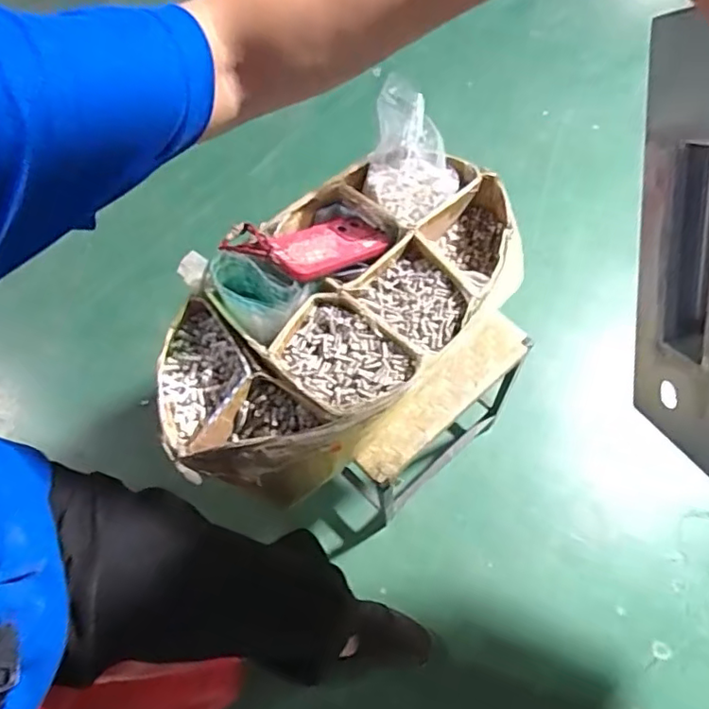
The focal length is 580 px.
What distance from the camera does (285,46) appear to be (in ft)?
1.082

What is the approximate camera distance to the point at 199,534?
0.563 meters

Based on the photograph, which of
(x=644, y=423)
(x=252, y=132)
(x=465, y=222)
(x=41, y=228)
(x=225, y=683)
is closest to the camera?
(x=41, y=228)

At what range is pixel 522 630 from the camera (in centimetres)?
97.5

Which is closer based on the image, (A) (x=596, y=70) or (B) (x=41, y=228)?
(B) (x=41, y=228)

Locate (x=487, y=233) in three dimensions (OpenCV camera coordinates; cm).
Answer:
(18.9, -17.2, 82.7)

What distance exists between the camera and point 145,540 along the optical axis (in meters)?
0.534

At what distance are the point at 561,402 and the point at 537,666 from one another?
484mm

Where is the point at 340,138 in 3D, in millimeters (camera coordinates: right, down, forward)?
(-33, -517, 1391)

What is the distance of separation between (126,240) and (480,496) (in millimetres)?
959

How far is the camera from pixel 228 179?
133.0 centimetres

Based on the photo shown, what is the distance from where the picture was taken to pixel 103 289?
4.281 ft

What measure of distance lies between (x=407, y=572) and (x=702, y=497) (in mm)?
550

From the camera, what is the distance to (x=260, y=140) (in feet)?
4.458

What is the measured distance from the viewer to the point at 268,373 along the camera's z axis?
69.1cm

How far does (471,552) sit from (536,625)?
15.3 cm

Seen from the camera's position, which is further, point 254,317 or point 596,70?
point 596,70

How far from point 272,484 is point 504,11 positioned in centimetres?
126.7

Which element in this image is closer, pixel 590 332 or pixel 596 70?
pixel 590 332

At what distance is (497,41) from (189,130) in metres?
1.359

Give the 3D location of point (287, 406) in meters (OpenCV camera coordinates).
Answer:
(-0.080, 0.063, 0.695)

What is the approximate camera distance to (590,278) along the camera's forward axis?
126.4 cm

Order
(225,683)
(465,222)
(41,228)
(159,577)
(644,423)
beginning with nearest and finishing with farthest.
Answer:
1. (41,228)
2. (159,577)
3. (465,222)
4. (225,683)
5. (644,423)
